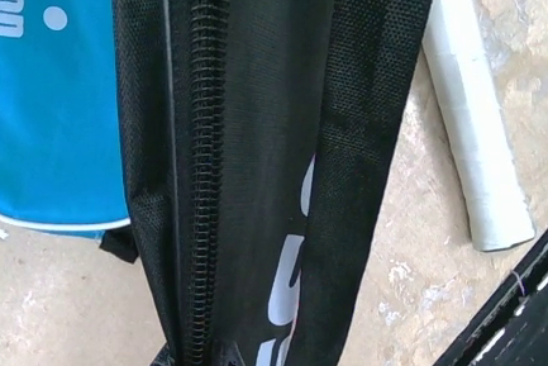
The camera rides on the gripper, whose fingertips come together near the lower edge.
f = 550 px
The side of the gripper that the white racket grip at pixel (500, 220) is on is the right.
